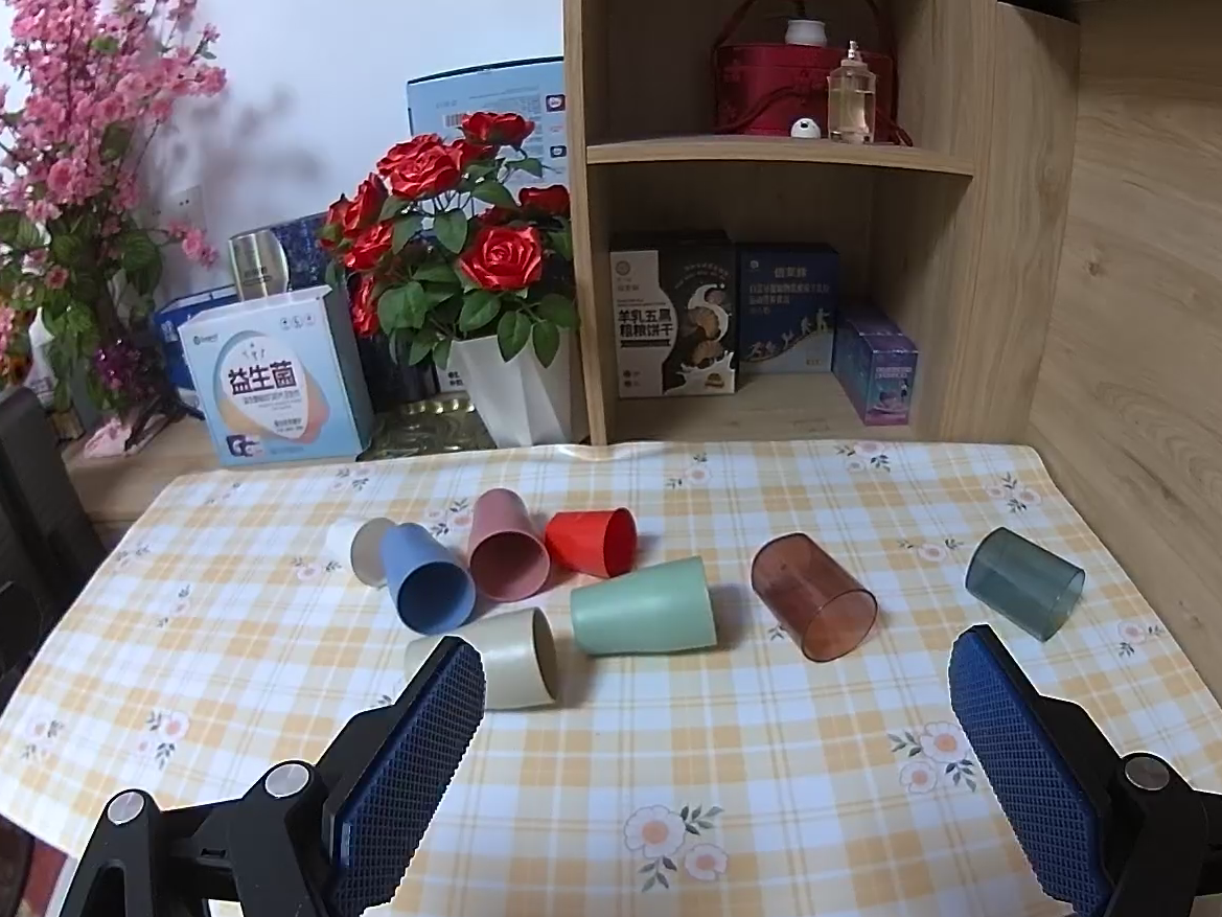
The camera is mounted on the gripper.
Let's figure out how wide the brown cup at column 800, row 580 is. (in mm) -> The physical width of the brown cup at column 800, row 580 comes out to 64 millimetres.
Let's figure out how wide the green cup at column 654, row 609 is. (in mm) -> The physical width of the green cup at column 654, row 609 comes out to 64 millimetres.
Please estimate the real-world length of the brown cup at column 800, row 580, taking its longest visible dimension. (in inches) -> End to end, the brown cup at column 800, row 580 spans about 4.4 inches.
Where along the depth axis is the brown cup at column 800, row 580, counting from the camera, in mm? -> The brown cup at column 800, row 580 sits 490 millimetres from the camera.
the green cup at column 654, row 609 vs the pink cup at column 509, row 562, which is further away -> Comparing the pink cup at column 509, row 562 and the green cup at column 654, row 609, the more distant object is the pink cup.
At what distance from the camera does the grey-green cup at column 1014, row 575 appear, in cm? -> The distance from the camera to the grey-green cup at column 1014, row 575 is 50.2 centimetres.
